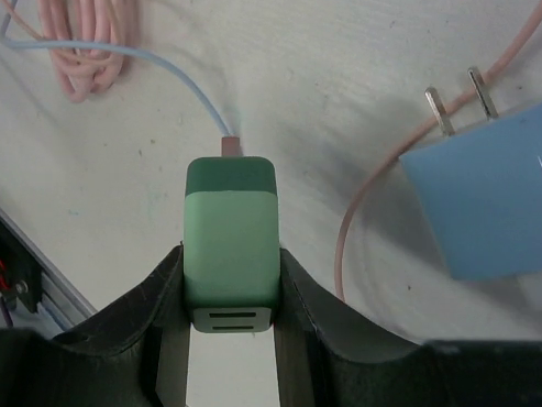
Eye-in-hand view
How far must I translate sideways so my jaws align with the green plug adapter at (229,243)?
0.1 cm left
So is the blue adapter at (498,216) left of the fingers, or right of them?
Right
